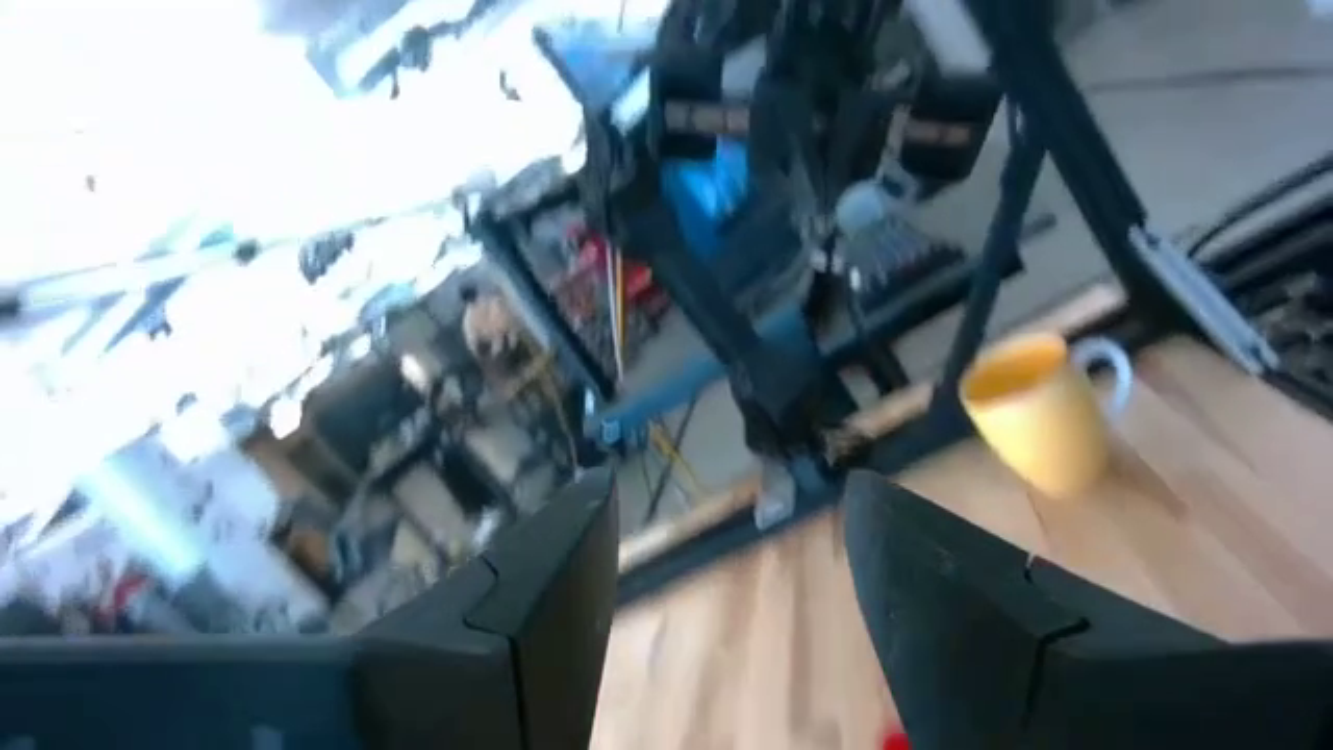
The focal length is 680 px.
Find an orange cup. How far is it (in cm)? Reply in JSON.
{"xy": [1038, 407], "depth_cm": 49.4}
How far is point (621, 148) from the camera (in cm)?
62.1
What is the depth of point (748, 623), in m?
0.631
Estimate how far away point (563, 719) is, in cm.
7.3
